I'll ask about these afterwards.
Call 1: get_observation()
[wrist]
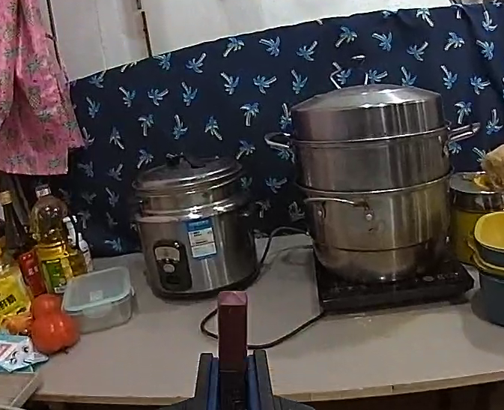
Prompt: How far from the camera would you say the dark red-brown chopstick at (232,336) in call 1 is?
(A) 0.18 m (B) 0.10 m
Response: B

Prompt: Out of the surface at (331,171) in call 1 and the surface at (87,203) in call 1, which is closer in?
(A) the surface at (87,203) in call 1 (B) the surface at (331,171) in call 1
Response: B

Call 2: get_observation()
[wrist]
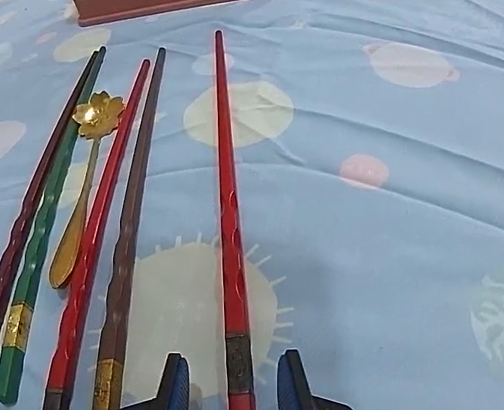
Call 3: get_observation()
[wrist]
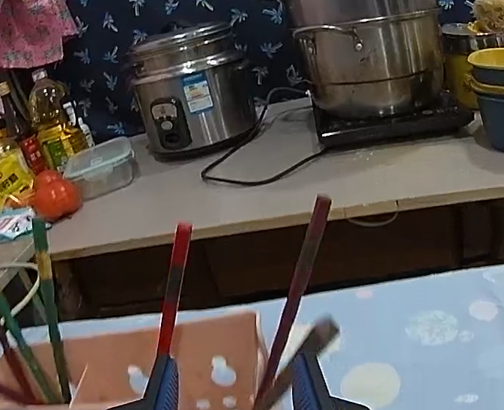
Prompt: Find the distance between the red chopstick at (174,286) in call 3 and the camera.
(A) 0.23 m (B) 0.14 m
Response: A

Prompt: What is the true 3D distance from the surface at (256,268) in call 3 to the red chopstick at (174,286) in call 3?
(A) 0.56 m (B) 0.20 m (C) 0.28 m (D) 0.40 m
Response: A

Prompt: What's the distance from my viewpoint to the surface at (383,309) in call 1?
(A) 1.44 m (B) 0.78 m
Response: B

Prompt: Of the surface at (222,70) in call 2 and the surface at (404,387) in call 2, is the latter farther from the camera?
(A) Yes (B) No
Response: B

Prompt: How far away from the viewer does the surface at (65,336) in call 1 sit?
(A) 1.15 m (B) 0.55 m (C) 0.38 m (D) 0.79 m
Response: D

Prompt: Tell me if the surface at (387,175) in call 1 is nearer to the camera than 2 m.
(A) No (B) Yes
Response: B

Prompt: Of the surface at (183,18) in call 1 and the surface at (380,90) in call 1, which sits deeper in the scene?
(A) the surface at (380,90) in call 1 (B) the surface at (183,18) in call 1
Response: B

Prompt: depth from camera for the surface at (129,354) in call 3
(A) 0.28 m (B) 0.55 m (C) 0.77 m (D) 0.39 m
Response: A

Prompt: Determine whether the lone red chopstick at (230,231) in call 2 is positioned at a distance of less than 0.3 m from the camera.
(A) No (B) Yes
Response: B

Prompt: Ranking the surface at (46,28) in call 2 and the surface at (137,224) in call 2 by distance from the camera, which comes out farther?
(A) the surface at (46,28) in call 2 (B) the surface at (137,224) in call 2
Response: A

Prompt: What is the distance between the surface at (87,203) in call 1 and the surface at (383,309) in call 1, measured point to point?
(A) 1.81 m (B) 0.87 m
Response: B

